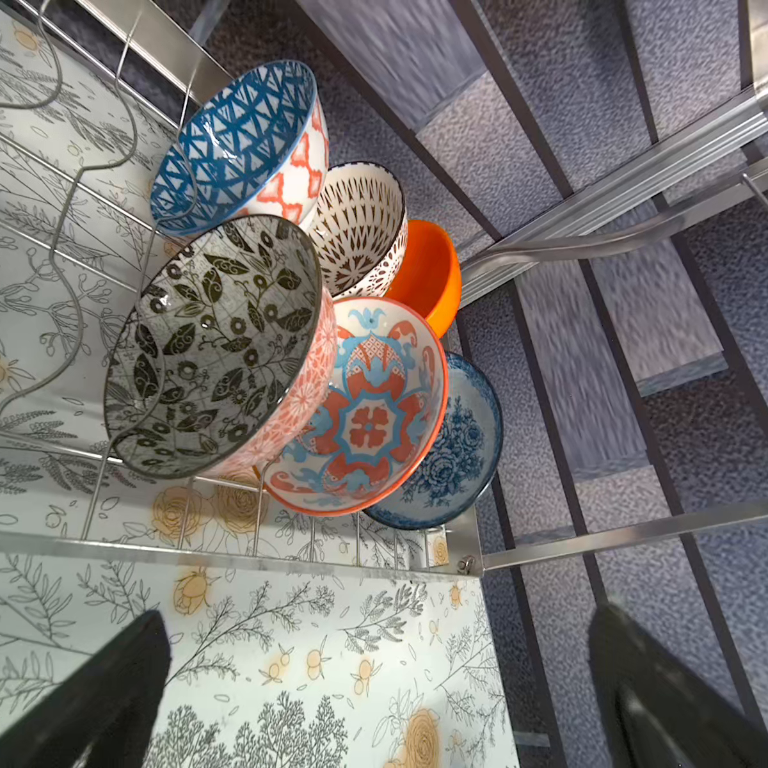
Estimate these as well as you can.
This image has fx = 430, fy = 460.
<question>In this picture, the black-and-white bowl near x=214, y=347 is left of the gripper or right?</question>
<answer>Left</answer>
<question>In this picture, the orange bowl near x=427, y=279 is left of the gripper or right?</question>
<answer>Right</answer>
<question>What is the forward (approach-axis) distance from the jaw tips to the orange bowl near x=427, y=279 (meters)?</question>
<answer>Approximately 0.291 m</answer>
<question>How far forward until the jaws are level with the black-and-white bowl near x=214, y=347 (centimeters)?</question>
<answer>Approximately 14.4 cm</answer>
